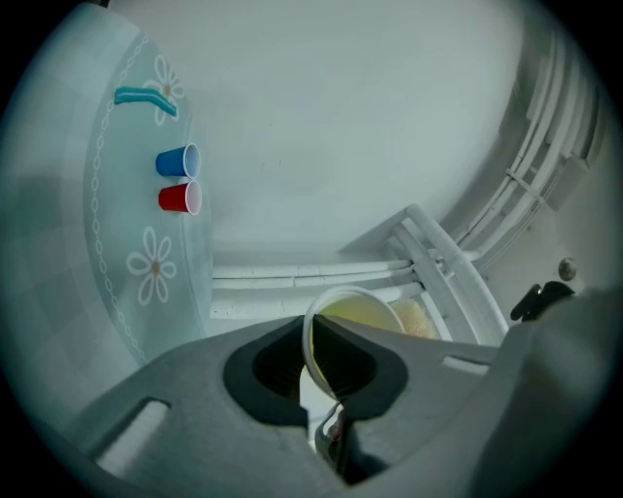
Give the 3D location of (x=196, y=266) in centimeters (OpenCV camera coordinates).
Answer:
(-37.8, 7.1, 40.7)

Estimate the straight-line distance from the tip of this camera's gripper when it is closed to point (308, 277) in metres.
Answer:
0.643

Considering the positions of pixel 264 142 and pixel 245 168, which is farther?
pixel 245 168

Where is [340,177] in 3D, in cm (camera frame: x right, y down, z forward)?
(15.5, -36.5, 73.7)

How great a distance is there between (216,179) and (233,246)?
47.2cm

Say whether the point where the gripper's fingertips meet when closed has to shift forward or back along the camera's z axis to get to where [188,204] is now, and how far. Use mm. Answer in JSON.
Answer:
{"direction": "forward", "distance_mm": 150}

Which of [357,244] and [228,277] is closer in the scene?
[228,277]

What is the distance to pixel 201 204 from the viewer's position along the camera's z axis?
444 millimetres

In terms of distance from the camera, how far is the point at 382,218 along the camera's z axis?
1.047 meters

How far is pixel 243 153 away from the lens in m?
0.545

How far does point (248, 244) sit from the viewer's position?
947 millimetres

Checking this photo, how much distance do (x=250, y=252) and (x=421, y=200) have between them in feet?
4.543

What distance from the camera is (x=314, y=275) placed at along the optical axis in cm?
75.5

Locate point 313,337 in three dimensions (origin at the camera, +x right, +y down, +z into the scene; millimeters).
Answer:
(2, 67, 97)

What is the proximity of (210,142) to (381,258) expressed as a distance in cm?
148.5

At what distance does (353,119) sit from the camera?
0.521 m

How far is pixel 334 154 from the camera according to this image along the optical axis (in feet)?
2.090

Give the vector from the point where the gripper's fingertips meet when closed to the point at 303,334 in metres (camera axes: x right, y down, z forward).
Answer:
(-0.014, 0.009, -0.017)

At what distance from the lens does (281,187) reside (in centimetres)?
71.2

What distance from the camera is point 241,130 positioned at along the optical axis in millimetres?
473

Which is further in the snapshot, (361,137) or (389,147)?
(389,147)

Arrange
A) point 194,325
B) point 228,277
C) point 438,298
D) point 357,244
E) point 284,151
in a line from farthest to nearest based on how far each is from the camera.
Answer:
point 357,244 > point 438,298 > point 228,277 > point 284,151 > point 194,325

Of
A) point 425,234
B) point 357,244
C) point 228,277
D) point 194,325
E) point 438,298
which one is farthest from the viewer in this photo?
point 357,244

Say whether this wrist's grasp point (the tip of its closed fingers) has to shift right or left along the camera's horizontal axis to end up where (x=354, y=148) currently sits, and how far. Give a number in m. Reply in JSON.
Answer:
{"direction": "right", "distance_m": 0.205}

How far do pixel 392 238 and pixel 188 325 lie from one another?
4.847ft

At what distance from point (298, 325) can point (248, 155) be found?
70.2 centimetres

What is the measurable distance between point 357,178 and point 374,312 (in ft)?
2.630
